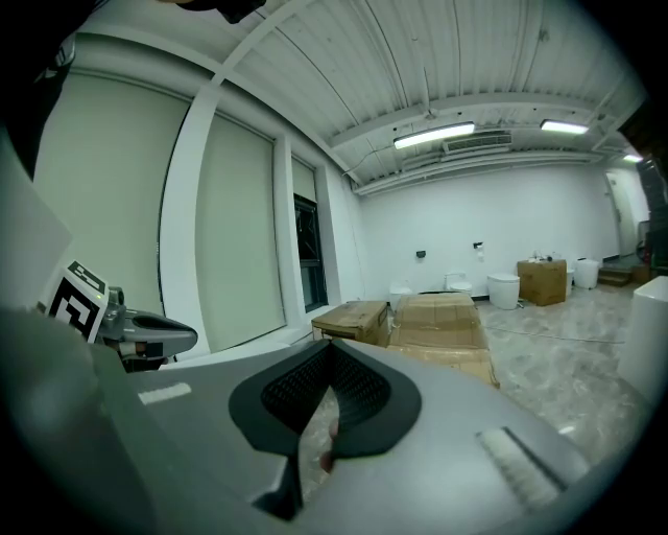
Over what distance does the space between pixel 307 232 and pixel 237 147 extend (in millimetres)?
1333

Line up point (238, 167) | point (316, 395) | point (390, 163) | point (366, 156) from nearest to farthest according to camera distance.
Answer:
point (316, 395)
point (238, 167)
point (366, 156)
point (390, 163)

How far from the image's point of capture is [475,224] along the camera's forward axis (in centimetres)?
218.1

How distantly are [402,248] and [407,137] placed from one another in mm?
1883

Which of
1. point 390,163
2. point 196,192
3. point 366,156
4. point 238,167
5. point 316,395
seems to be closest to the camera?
point 316,395

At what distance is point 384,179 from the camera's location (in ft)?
8.574

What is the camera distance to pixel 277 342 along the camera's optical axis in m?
1.139

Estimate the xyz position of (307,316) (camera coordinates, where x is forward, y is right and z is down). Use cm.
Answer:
(173.1, -26.7, 58.5)

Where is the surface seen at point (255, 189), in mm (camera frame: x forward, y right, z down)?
(1326, -714, -706)

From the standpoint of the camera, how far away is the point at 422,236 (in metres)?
2.688

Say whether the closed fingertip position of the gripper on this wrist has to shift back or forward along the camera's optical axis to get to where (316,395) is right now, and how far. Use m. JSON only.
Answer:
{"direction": "back", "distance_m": 0.020}

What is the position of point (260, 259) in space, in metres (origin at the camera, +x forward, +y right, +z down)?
(1.323, -0.621, -0.043)

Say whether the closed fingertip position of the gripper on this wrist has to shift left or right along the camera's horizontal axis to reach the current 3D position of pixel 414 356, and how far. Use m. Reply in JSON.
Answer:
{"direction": "right", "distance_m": 0.436}

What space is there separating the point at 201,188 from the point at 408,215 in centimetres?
311.0

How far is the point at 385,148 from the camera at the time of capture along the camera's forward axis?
2.142m

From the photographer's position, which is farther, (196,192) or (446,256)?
(446,256)

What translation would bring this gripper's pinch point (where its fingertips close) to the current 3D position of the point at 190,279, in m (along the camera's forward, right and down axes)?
(0.613, -0.788, 0.032)

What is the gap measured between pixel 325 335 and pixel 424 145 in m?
3.123

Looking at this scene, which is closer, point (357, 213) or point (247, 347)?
point (247, 347)

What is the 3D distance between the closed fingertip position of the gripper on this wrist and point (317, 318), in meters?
1.276

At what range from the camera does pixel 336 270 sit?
2.097 metres

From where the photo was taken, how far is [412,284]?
2.789 metres

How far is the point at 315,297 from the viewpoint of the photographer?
7.205 ft

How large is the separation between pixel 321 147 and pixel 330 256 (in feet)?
5.075

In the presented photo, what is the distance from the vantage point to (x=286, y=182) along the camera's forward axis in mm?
1435

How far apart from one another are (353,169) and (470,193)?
220.5 centimetres

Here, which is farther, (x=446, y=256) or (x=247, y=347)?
(x=446, y=256)
